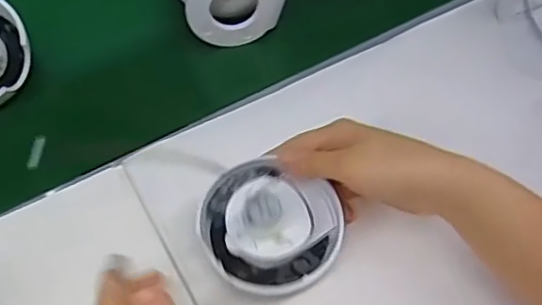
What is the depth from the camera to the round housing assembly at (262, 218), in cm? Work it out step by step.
Edges: (197, 227), (345, 227)
Actual size parallel to the image plane: about 11.1 cm
Size in pixels = 345 - 197 = 148 px
Focal length: about 580 px
Depth = focal length * actual size / size in pixels = 580 * 11.1 / 148 = 43.5 cm
